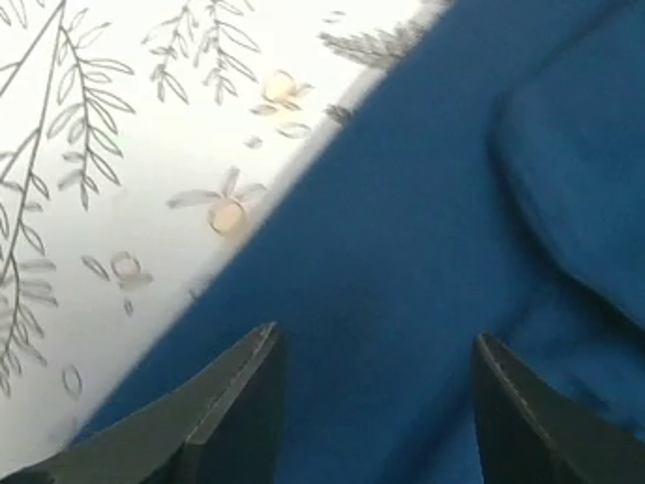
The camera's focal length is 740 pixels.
[request] Find the real distance, not the image one, between the surface at (396, 160) and the surface at (396, 393). Measure in millimeters. Number only.
[reply] 59
[request] What's the range from the camera to the surface at (27, 396) in millimeters? Number only.
[reply] 177
[request] In this picture, how far from the camera is the surface at (299, 8) in millimeters? Number only.
[reply] 178
[request] Please estimate how far the surface at (299, 8) lies from the surface at (27, 396). Measure in millimeters. Number only.
[reply] 112
[request] From the viewpoint of this shot, is the surface at (396, 160) under 78 millimeters away? Yes or no?
[reply] No.
